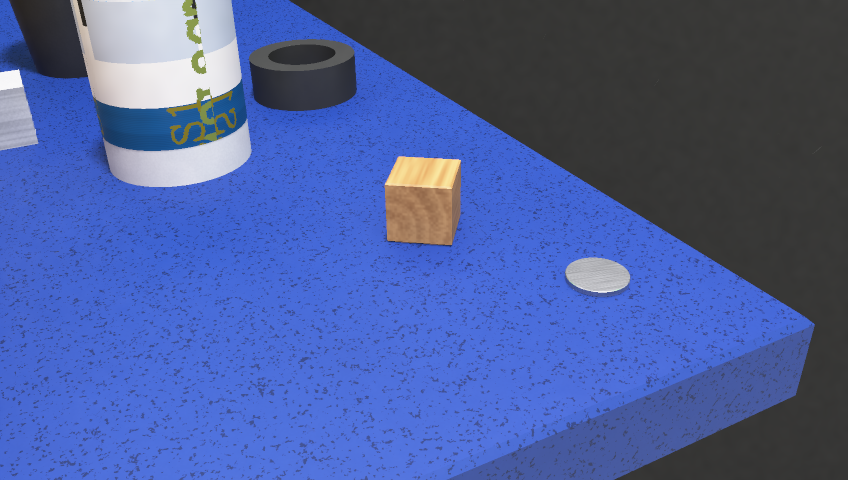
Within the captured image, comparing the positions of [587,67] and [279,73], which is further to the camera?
[587,67]

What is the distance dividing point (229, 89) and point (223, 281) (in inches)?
3.58

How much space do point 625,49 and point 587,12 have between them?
6.0cm

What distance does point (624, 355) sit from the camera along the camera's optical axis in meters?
0.22

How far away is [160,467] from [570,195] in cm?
17.4

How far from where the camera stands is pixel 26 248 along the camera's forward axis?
0.27 metres

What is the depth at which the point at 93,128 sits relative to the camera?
362 mm

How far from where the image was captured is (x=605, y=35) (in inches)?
29.21

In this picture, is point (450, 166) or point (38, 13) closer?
point (450, 166)

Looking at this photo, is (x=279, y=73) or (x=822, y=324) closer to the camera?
(x=279, y=73)

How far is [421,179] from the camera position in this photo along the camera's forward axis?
0.26 m

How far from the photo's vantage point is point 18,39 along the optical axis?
488 millimetres

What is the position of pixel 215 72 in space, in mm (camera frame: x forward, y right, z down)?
(300, -77, -62)

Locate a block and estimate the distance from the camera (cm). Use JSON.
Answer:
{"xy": [423, 200], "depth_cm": 26.0}

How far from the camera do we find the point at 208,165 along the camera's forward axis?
0.31m

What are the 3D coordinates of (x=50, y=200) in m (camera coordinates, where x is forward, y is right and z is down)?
(0.302, -0.139, -0.015)

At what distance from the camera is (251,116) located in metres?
0.37

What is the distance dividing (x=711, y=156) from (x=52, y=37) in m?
0.49
